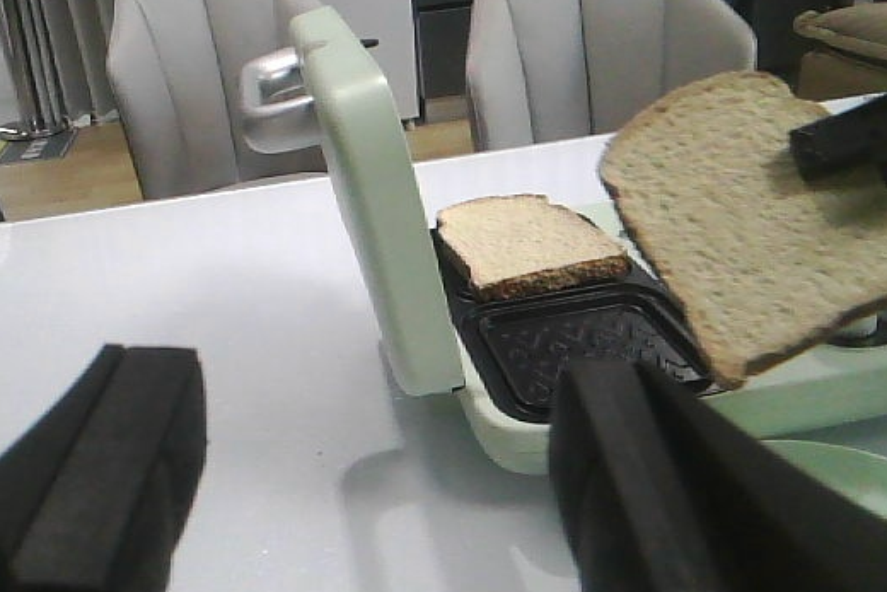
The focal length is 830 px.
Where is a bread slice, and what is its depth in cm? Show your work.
Pixel: (517, 244)
Edge pixels: (450, 257), (598, 228)
Span in pixels = √((598 - 450)² + (257 - 228)²) = 151 px
Physical span ≈ 10.9 cm
Depth = focal length × physical span / span in pixels = 830 × 10.9 / 151 = 59.9 cm
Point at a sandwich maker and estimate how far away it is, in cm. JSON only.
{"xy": [498, 355], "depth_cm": 49.4}
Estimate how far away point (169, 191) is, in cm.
168.5
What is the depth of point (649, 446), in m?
0.10
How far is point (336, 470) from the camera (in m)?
0.49
